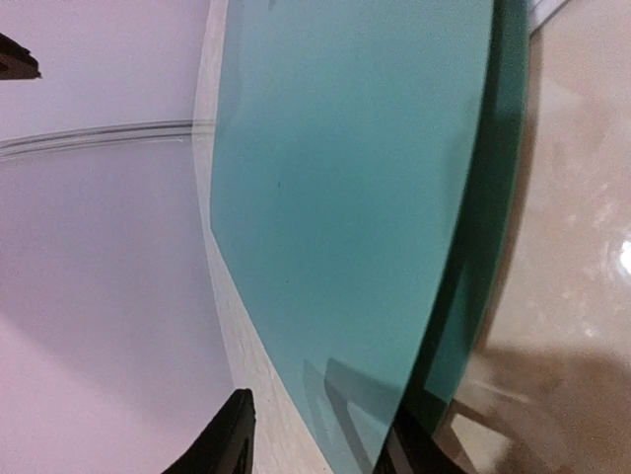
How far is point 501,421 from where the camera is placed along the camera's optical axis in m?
0.064

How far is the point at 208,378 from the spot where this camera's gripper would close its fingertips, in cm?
51.5

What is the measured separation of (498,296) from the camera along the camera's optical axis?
0.066 meters

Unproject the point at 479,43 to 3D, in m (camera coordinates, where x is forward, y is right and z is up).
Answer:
(0.055, 0.034, 0.038)

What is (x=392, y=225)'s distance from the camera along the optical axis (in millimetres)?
84

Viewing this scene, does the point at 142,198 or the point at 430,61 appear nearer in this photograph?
the point at 430,61

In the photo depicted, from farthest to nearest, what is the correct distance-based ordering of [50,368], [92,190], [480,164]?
[92,190] → [50,368] → [480,164]

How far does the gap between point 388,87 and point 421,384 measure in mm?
84

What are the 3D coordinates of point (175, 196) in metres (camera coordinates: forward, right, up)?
(0.637, -0.276, 0.074)

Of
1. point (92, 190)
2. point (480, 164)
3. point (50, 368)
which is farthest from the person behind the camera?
point (92, 190)

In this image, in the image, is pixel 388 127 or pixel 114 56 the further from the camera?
pixel 114 56

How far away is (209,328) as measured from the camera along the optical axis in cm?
56.4

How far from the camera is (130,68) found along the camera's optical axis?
0.499m

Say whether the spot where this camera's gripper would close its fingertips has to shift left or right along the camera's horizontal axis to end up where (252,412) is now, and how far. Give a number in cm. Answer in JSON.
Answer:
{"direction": "left", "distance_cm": 1.9}

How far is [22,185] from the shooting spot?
0.523m

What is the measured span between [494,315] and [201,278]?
585 mm

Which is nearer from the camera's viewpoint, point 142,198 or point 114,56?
point 114,56

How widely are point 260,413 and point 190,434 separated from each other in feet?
0.846

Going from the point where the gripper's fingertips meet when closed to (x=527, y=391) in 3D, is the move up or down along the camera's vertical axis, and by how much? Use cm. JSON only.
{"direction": "up", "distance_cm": 1.8}

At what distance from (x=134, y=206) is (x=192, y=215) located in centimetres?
12.1

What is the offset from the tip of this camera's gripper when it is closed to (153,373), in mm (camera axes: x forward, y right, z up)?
(407, -275, -190)

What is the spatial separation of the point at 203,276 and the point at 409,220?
0.570 m

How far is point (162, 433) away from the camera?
18.25 inches

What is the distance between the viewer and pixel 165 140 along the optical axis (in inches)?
26.59

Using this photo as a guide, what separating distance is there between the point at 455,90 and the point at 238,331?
359 mm

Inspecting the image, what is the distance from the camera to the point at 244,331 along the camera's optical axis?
1.116 ft

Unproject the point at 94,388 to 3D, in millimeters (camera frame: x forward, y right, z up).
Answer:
(451, -377, -269)
